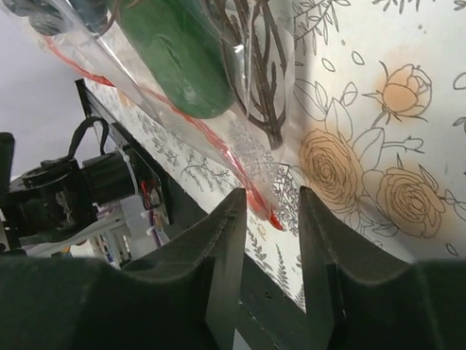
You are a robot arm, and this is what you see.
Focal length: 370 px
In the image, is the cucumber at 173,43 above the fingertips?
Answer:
yes
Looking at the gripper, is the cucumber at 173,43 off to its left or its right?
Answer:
left
